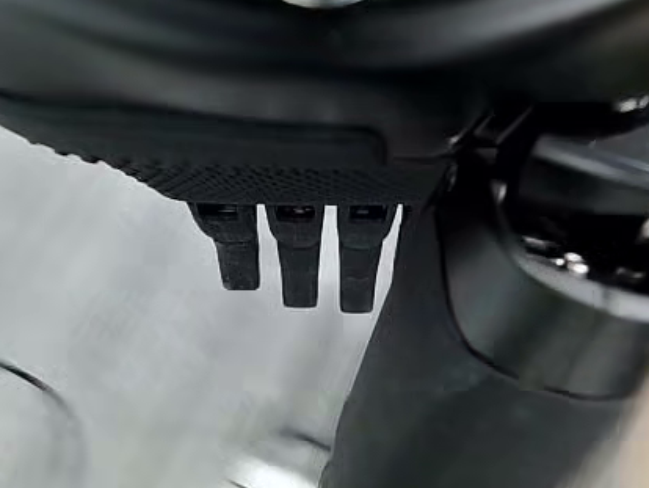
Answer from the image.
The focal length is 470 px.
What's the z-distance of the surface at <27, 157> from the camera?
Answer:
0.635m from the camera.
Which one is less deep in the scene, the surface at <560, 382> or the surface at <286, 410>?
Answer:
The surface at <560, 382>, I think.
How much is the distance from the surface at <24, 380> to the surface at <560, 382>?
Answer:
My estimate is 0.650m.
By what amount is the surface at <24, 380> deeper than the surface at <572, 380>?
Answer:
Just about 0.505m.
I'm trying to figure out if the surface at <491, 244> or the surface at <113, 462> is closer to the camera. Which?
Answer:
The surface at <491, 244> sits closer.
